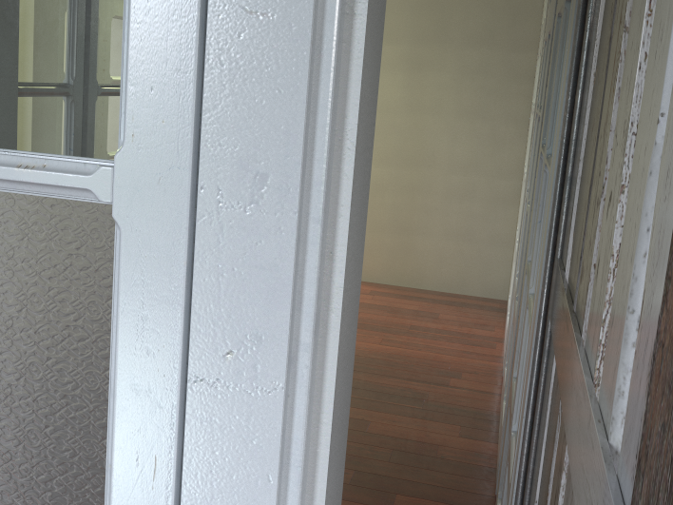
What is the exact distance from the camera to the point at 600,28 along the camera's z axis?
147 centimetres

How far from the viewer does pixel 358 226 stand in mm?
804

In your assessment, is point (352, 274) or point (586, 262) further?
point (586, 262)

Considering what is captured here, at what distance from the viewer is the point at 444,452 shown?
4.09 m

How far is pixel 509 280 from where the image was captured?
23.3ft

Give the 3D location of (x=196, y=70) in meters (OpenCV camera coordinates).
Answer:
(-0.12, -0.16, 0.73)

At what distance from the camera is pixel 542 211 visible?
8.19 ft

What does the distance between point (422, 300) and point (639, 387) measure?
6.25m

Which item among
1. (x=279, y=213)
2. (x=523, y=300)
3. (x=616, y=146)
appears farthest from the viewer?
(x=523, y=300)

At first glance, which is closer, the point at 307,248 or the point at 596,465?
the point at 307,248

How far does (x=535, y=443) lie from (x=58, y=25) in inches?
52.6

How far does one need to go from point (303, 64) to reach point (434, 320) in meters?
5.72

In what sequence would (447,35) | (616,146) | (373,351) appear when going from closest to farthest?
(616,146)
(373,351)
(447,35)

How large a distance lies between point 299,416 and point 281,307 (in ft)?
0.35

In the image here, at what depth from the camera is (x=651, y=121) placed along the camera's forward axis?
0.77m

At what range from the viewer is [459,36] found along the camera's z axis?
6835 millimetres

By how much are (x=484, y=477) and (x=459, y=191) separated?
11.7 ft

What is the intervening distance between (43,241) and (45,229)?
1 cm

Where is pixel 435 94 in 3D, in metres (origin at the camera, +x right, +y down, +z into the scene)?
(0.81, -1.30, 6.96)

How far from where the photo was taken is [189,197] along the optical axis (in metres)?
0.75

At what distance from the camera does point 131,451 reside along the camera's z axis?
2.67ft

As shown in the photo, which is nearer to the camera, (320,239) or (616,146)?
(320,239)

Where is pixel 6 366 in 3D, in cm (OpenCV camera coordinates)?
(-34, 12, 85)
